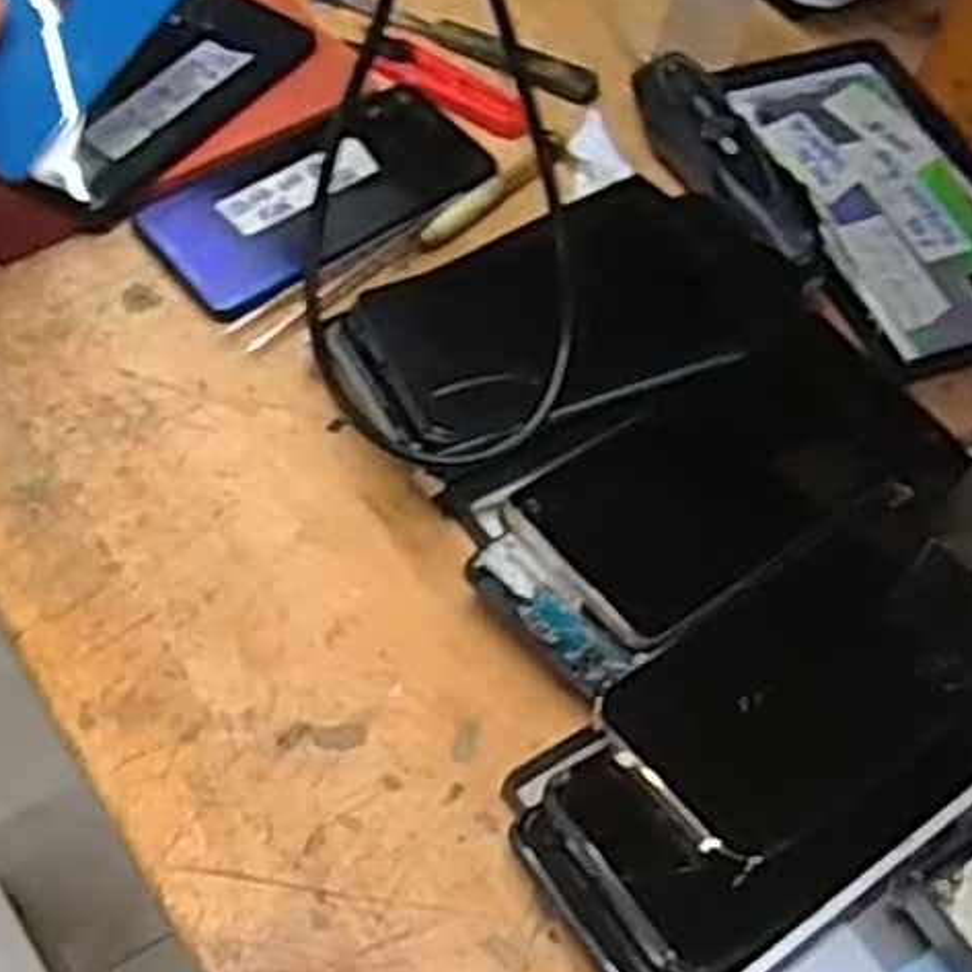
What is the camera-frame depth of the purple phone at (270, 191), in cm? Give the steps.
Edges: (169, 275), (465, 132)
Actual size across the view ≈ 14.5 cm
Apparent size = √((465 - 169)² + (275 - 132)²) = 329 px
Focal length ≈ 1290 px
Depth = focal length · actual size / apparent size = 1290 · 14.5 / 329 = 56.9 cm
